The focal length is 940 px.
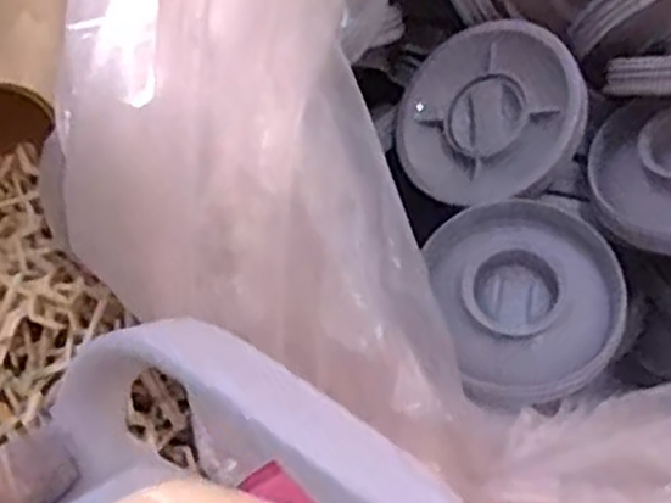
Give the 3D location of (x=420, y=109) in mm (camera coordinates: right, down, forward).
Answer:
(61, -103, 676)

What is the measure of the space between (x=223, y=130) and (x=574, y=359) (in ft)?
0.832

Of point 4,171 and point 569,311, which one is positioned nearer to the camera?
point 569,311

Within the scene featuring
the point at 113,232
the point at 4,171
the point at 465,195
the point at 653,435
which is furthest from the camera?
the point at 4,171

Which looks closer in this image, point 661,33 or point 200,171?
point 200,171

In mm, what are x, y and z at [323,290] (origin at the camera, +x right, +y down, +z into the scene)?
(-7, 22, 520)

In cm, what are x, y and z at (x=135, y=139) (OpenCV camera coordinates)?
(-11.3, -6.3, 53.2)

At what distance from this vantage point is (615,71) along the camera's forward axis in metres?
0.632

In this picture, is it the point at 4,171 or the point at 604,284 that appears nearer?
the point at 604,284

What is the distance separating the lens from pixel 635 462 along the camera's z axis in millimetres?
496

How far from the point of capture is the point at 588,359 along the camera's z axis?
572 mm

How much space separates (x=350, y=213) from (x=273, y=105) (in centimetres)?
7.3

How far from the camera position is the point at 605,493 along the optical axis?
0.495 m

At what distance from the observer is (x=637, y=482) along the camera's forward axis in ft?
1.624

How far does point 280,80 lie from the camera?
51.4 cm

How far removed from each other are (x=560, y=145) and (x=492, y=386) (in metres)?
0.174

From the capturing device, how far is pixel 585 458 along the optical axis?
0.499 metres

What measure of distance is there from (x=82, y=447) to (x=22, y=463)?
0.057 feet

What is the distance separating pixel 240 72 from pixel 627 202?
288 millimetres

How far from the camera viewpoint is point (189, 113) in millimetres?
517

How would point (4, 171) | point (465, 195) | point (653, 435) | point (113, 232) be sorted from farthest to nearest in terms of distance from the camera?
point (4, 171)
point (465, 195)
point (113, 232)
point (653, 435)

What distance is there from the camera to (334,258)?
0.518 metres

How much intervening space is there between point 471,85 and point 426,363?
0.765ft
